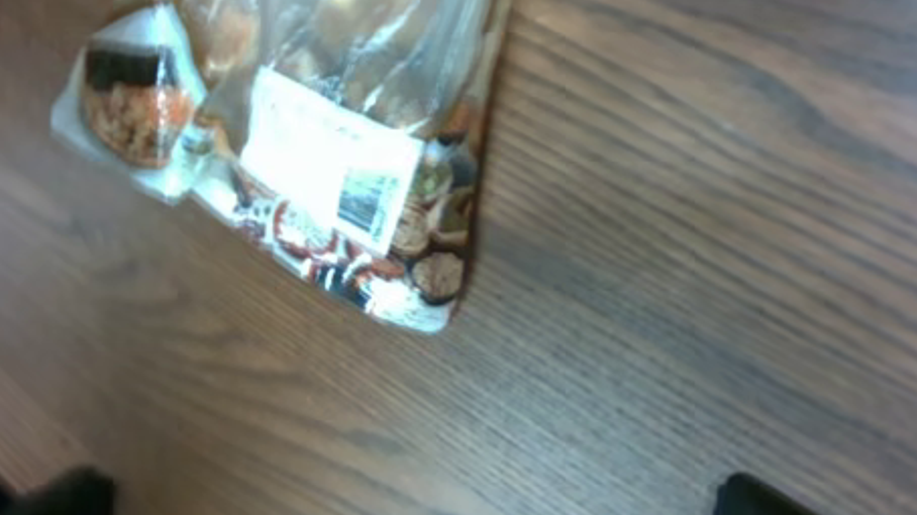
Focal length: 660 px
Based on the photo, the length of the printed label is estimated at 4.7 centimeters.
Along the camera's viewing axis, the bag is 17.1 centimeters out.
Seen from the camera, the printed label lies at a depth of 17.3 centimeters.
